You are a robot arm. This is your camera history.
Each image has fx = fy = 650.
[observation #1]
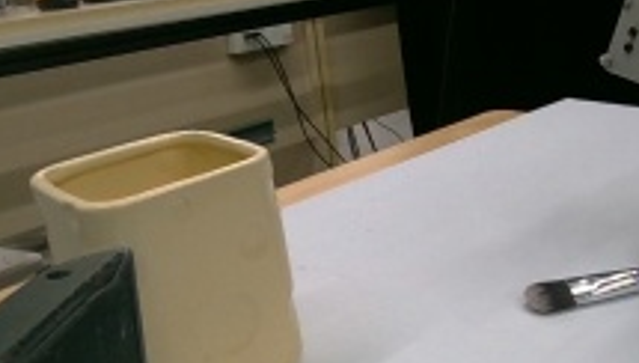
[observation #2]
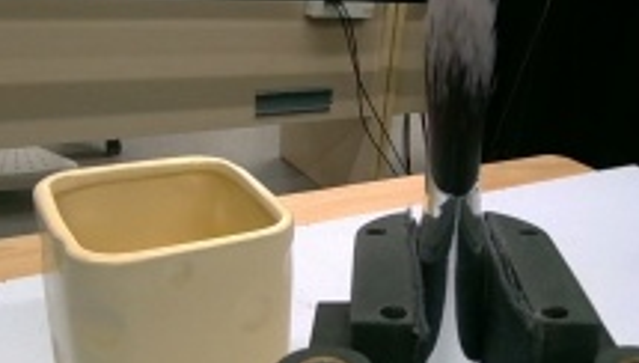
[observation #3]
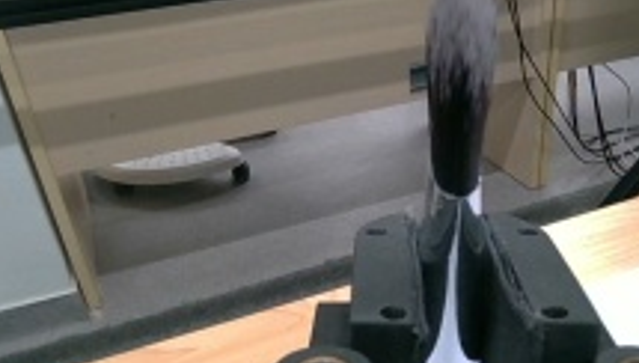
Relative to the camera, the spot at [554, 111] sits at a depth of 1725 mm.
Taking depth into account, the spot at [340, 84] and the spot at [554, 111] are 641 mm apart.
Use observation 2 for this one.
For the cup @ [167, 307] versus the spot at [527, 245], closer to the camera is the spot at [527, 245].
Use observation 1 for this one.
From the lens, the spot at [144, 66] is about 1538 mm away.
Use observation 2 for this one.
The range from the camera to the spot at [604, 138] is 1601 mm.
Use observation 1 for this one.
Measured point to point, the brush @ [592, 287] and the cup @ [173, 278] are 214 mm apart.
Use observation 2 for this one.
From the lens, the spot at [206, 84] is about 1572 mm away.
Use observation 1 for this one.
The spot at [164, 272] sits 249 mm from the camera.
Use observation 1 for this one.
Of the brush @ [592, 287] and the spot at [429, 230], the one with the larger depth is the spot at [429, 230].
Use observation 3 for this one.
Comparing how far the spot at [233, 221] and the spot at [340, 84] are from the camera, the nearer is the spot at [340, 84].
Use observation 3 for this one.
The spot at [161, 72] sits 1342 mm from the camera.
